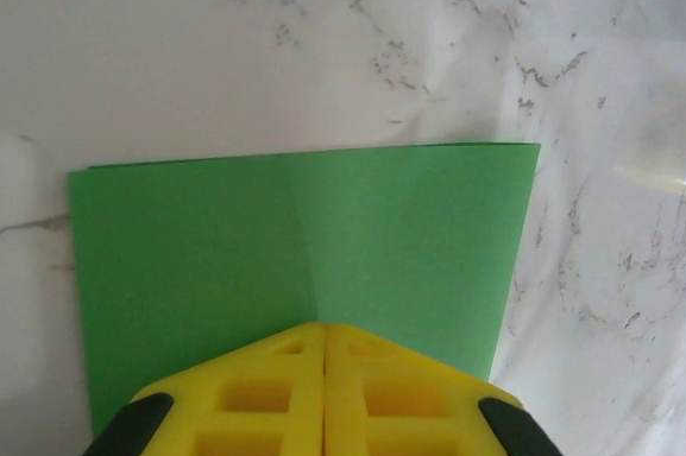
How far does the paper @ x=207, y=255 sit to either side of the jaws? Use millimeters. Format: JSON Positive means right. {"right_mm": -18}
up or down in the cam view to aim at the paper
Format: JSON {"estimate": "up"}
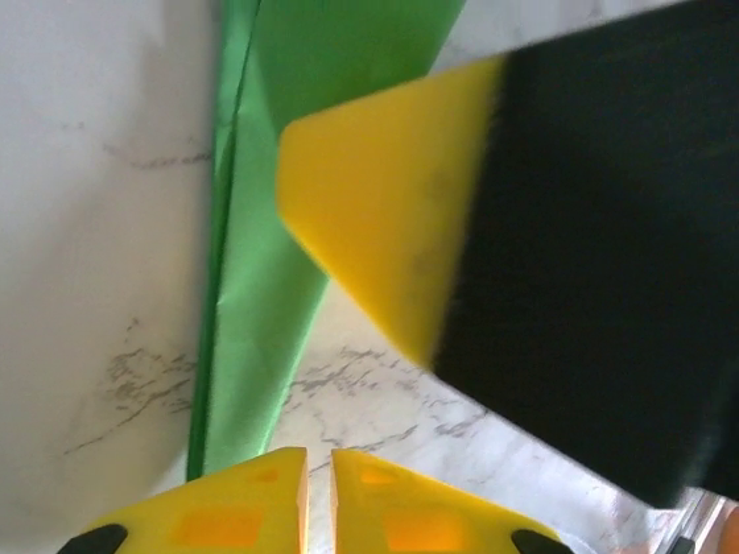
How far does the green paper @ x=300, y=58 sit to either side of the jaws? Use millimeters. Format: JSON Use signs: + is right. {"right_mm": -4}
up or down in the cam view to aim at the green paper
Format: JSON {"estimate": "up"}
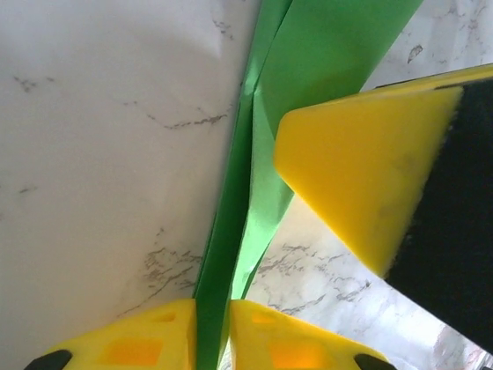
How far does the green paper @ x=315, y=50 sit to either side of the jaws? Use millimeters. Format: JSON Count right as positive. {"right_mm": 29}
up or down in the cam view to aim at the green paper @ x=315, y=50
Format: JSON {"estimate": "up"}
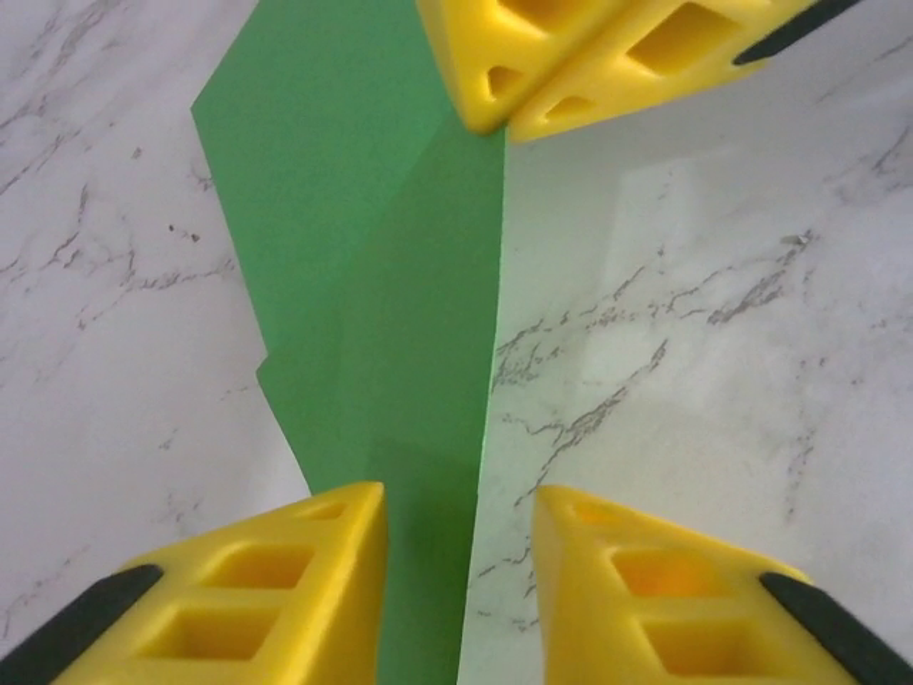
How far does the green paper @ x=360, y=193 sit to either side of the jaws? Use millimeters. Format: JSON Positive means right. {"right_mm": -25}
up or down in the cam view to aim at the green paper @ x=360, y=193
Format: JSON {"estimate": "up"}
